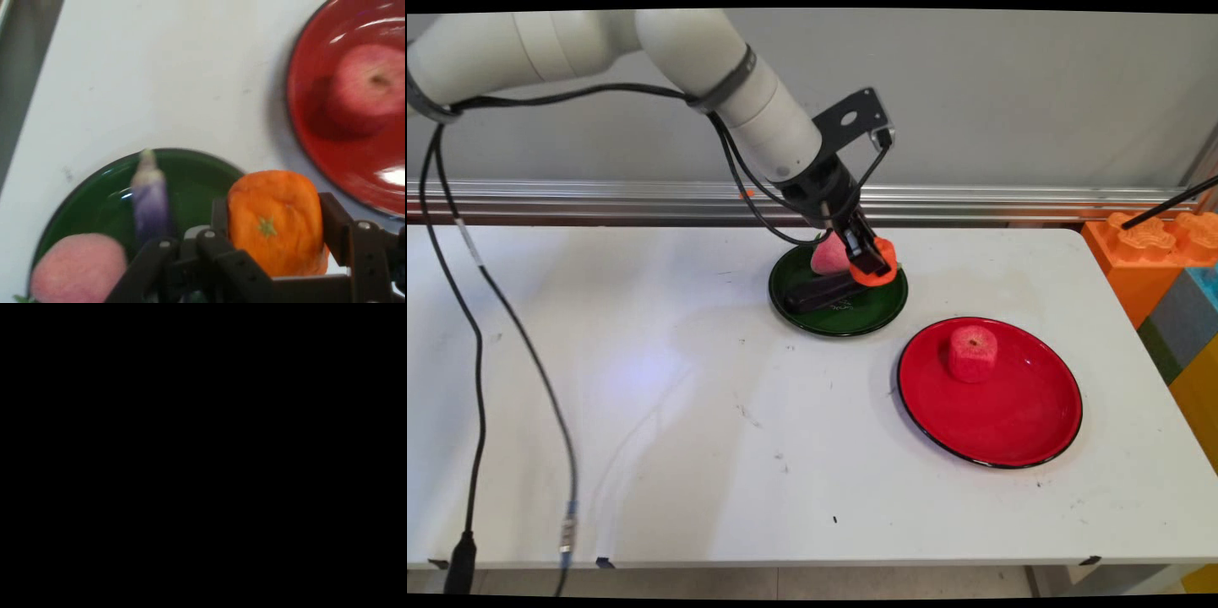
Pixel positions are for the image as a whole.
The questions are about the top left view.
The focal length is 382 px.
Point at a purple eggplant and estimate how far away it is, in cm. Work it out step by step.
Location: (150, 200)
Edge pixels: (132, 198), (167, 194)
Size in pixels = √((167 − 132)² + (198 − 194)²) = 35 px
Actual size ≈ 3.0 cm
Distance = focal length × actual size / size in pixels = 382 × 3.0 / 35 = 32.7 cm
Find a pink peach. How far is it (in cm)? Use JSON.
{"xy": [77, 268], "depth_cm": 29.0}
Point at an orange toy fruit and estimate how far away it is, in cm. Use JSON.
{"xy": [276, 222], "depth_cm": 16.0}
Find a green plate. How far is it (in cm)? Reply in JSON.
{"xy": [196, 173], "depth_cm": 35.0}
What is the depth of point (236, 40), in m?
0.40
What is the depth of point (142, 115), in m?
0.38
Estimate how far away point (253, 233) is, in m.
0.16
